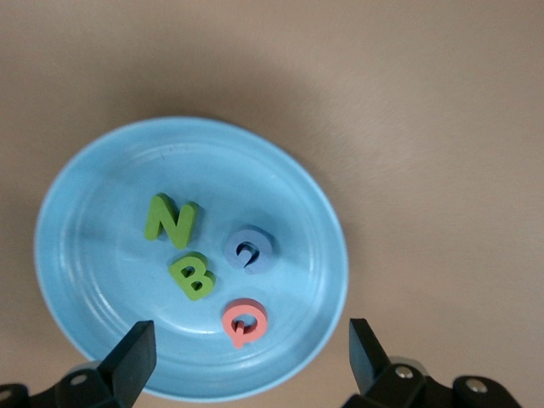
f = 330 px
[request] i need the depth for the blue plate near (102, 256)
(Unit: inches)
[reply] It's 8.9 in away.
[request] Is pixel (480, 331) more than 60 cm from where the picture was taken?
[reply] No
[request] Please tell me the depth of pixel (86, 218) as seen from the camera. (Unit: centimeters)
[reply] Estimated at 21.4 cm.
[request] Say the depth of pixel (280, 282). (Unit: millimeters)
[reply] Approximately 231 mm.
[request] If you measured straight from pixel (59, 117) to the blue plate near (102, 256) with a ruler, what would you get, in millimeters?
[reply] Approximately 95 mm.
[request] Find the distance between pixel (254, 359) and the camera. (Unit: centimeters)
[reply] 24.0 cm, roughly.
